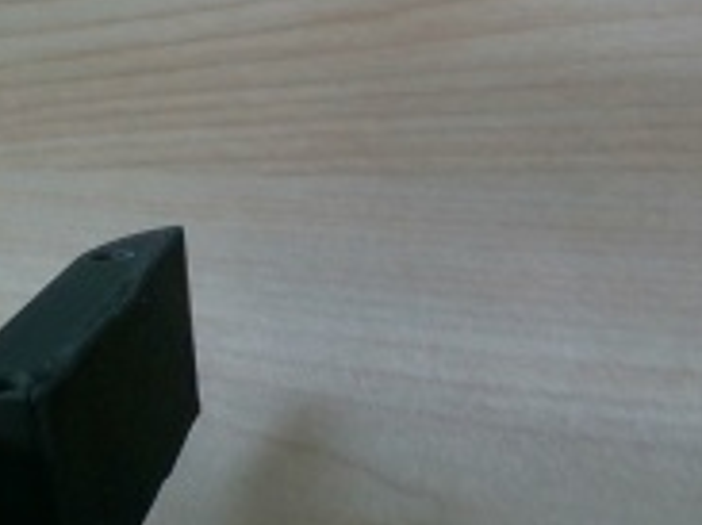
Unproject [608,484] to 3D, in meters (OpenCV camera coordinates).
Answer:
(0.032, 0.028, 0.102)

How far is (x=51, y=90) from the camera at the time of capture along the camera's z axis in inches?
6.16

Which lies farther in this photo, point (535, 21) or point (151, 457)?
point (535, 21)

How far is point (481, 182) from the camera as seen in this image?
0.126m

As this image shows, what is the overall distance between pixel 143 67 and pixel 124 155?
19 mm

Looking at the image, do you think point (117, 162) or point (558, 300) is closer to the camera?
point (558, 300)

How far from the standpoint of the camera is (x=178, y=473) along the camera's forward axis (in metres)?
0.117

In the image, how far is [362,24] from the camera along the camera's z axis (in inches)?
5.75

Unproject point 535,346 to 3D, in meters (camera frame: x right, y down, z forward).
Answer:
(0.025, 0.011, 0.113)

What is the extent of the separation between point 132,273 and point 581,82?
0.079 metres

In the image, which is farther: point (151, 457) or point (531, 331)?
point (531, 331)

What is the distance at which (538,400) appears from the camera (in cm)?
10.9

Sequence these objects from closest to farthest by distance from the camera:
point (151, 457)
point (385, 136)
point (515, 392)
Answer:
point (151, 457)
point (515, 392)
point (385, 136)

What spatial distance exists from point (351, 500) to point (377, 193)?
46 millimetres

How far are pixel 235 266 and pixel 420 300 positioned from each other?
0.029 m

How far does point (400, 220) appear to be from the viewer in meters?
0.126

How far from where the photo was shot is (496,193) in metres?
0.125

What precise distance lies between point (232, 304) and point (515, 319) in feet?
0.138

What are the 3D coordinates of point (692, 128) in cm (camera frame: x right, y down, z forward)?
(5.2, -2.0, 12.2)

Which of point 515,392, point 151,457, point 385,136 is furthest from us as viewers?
point 385,136

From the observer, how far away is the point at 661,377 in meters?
0.106

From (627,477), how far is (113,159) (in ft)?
0.318

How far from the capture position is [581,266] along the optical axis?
0.381ft
